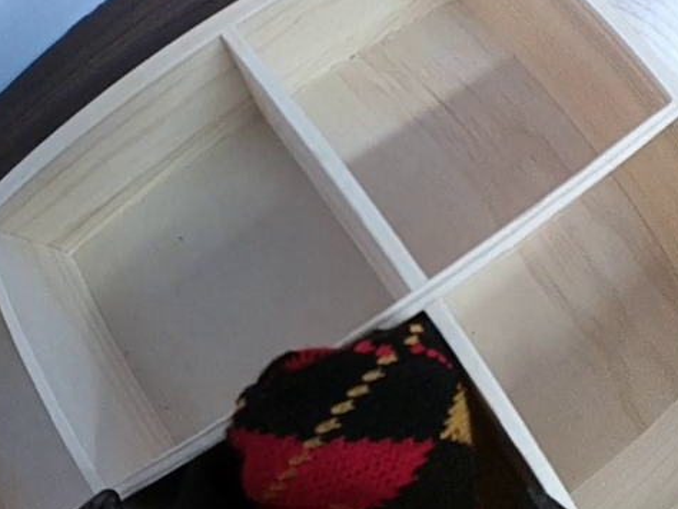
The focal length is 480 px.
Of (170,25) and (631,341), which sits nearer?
(631,341)

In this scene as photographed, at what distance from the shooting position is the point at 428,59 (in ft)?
0.511

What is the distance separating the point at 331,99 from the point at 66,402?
0.399ft

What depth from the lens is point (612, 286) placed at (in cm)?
13.9

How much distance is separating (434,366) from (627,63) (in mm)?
97

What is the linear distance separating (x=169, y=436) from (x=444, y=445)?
0.318 ft

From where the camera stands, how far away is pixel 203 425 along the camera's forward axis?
0.460 feet

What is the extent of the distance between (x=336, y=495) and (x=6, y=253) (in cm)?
10.9

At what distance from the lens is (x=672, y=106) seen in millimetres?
100

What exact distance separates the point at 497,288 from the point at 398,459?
79 millimetres

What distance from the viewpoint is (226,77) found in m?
0.128

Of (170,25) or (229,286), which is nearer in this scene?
(229,286)

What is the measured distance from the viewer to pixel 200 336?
14.5cm

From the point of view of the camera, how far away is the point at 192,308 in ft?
0.481

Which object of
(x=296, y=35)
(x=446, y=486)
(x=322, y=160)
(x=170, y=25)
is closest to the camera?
(x=446, y=486)

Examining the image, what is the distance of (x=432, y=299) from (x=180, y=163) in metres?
0.099

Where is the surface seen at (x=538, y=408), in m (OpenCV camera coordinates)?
(0.062, 0.047, 0.134)

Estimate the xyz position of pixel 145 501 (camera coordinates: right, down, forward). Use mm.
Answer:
(-46, 58, 97)

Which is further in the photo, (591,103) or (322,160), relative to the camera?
(591,103)

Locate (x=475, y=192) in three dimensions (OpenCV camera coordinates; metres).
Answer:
(0.043, -0.020, 0.147)

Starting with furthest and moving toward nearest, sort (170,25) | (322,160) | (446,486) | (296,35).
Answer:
(170,25)
(296,35)
(322,160)
(446,486)

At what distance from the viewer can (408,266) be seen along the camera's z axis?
9.8cm

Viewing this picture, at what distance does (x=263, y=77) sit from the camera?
10.8 cm
